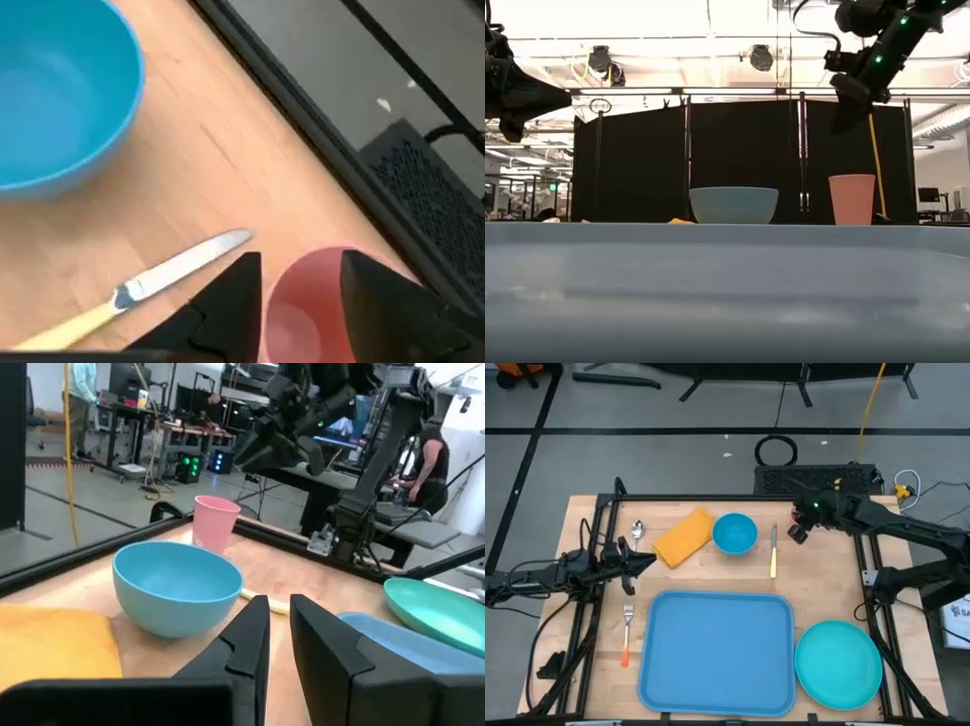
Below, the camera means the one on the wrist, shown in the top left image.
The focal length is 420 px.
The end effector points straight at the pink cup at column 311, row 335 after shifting 25 millimeters right and 132 millimeters down.
